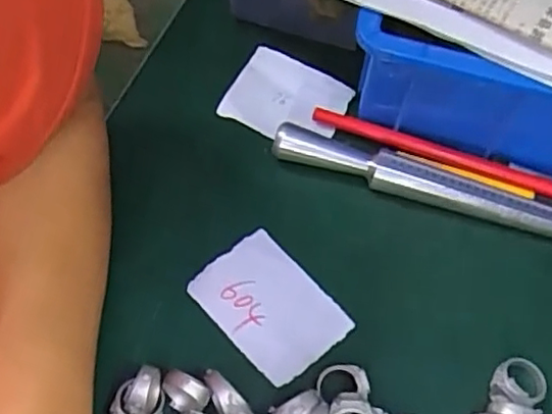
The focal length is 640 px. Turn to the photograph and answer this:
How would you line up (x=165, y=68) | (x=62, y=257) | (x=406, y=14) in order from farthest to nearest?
1. (x=165, y=68)
2. (x=406, y=14)
3. (x=62, y=257)

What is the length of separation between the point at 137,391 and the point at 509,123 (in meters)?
0.252

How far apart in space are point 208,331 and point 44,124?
139 mm

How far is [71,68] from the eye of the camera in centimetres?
28.4

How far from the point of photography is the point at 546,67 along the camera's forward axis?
1.025 ft

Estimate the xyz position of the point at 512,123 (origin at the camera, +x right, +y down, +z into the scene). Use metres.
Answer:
(0.135, -0.048, 0.372)

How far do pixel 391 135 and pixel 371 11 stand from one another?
78 millimetres

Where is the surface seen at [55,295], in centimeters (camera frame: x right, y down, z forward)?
(-10.0, 4.0, 28.5)

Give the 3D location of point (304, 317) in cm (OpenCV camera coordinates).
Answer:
(1.5, 6.0, 34.4)

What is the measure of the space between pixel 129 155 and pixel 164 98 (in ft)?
0.153

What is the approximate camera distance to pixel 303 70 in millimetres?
423

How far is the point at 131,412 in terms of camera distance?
0.304 m

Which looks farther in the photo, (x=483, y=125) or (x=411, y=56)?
(x=483, y=125)

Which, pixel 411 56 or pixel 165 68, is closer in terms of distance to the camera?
pixel 411 56

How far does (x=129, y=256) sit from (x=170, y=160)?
70mm

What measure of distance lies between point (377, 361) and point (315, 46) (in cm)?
21.6

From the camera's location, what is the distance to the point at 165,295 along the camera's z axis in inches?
13.72

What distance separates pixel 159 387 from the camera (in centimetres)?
31.5

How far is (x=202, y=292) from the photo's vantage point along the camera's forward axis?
1.146ft

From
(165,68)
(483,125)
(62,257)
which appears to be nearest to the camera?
(62,257)

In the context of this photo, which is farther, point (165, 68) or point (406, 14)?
point (165, 68)

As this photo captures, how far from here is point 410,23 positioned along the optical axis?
1.098 feet

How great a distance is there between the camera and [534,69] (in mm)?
316
